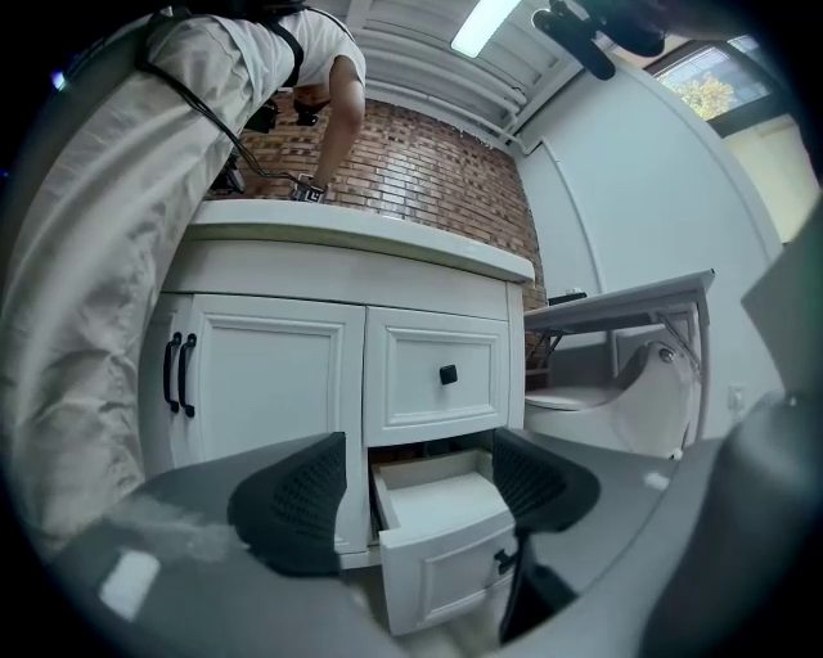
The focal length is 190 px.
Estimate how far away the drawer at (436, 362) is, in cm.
32.6
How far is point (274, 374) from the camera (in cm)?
24.0
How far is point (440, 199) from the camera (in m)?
0.910
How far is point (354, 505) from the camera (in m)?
0.245
